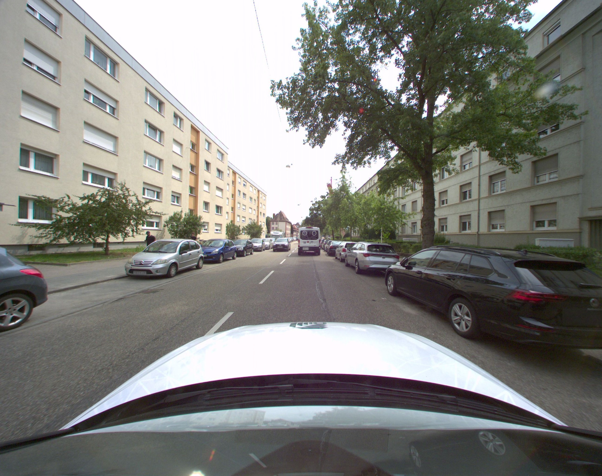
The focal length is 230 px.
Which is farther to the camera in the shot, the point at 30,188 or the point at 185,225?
the point at 185,225

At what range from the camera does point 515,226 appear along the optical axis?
16675 millimetres

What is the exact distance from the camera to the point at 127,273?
27.5ft

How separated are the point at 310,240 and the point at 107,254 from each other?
45.1 ft

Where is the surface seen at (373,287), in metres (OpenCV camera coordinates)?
(2.13, 1.57, 7.03)

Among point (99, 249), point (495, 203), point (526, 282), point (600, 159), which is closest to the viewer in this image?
point (526, 282)

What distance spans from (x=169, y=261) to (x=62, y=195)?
36.9 ft

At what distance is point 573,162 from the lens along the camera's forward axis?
42.9ft

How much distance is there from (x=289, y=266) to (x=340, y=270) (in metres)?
3.13

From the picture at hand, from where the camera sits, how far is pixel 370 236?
32331mm

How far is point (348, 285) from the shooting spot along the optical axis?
23.9 feet

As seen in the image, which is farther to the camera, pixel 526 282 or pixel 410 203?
pixel 410 203

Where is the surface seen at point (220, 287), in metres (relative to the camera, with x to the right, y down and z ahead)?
(-2.70, 1.59, 7.18)

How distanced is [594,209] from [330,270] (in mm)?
14789

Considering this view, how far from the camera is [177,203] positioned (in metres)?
25.5

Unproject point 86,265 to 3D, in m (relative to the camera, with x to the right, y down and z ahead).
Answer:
(-10.43, 1.35, 10.76)

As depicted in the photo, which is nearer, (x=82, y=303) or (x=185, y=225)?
(x=82, y=303)

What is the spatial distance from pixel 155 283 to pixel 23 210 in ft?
37.9

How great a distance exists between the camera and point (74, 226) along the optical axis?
12135 mm

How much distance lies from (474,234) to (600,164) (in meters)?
9.43

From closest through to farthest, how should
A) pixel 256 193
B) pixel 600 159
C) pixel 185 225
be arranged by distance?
pixel 600 159, pixel 185 225, pixel 256 193

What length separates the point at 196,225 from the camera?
2259 centimetres

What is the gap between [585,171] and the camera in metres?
12.6
